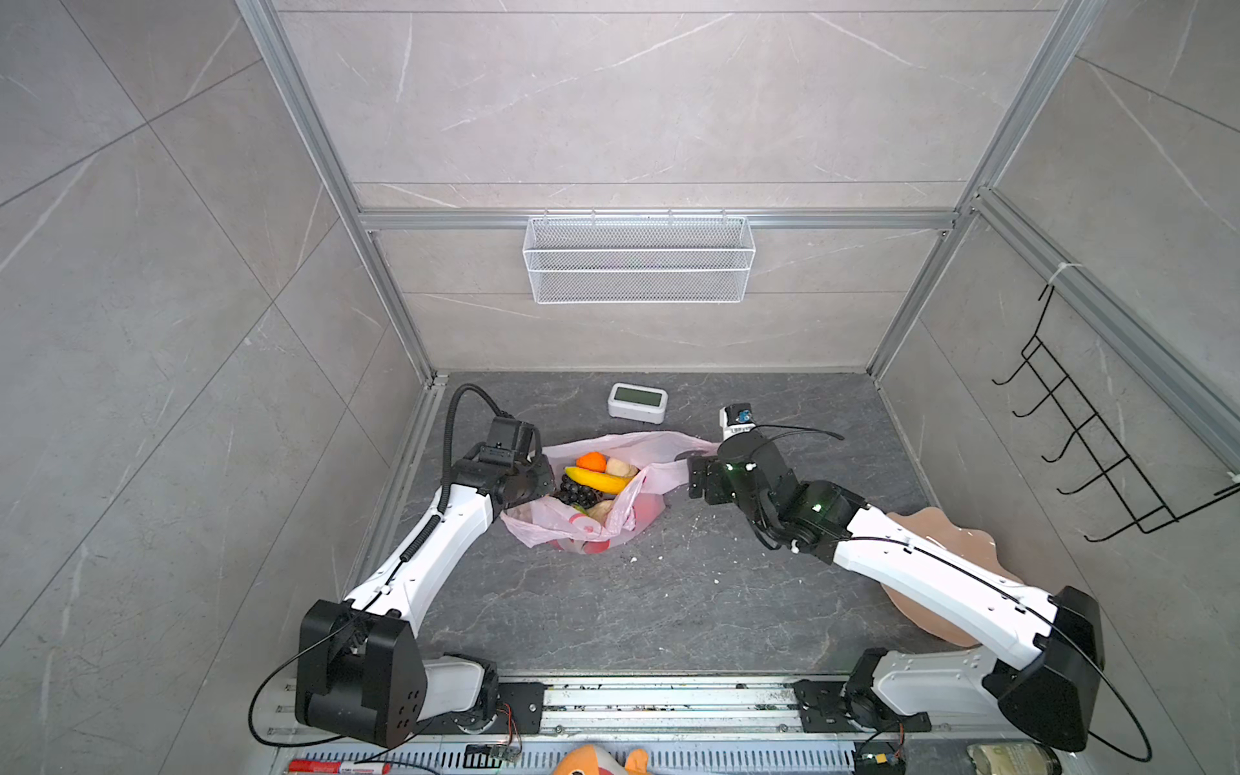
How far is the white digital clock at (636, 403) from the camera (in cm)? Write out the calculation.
Edge pixels: (607, 398), (665, 408)
Actual span ≈ 13.9 cm
Span in pixels = sqrt((665 - 607)^2 + (408 - 398)^2) = 59 px
Focal length ≈ 470 px
Depth = focal length * actual span / span in pixels = 470 * 13.9 / 59 = 110.7 cm
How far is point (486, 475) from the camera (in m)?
0.59
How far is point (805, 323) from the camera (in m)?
1.15
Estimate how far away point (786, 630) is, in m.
0.83
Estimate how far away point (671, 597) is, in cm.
86.5
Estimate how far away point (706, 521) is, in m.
0.96
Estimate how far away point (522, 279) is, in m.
0.91
